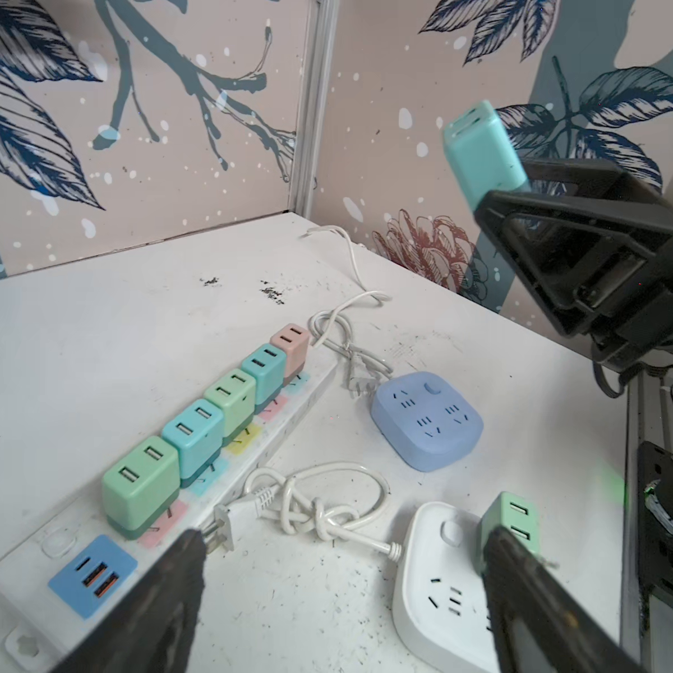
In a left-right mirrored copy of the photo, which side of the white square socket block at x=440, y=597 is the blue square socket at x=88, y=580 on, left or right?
right
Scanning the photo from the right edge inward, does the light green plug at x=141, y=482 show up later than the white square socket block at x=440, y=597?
yes
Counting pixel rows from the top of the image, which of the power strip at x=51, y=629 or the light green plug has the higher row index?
the power strip
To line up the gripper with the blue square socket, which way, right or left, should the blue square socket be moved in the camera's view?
right
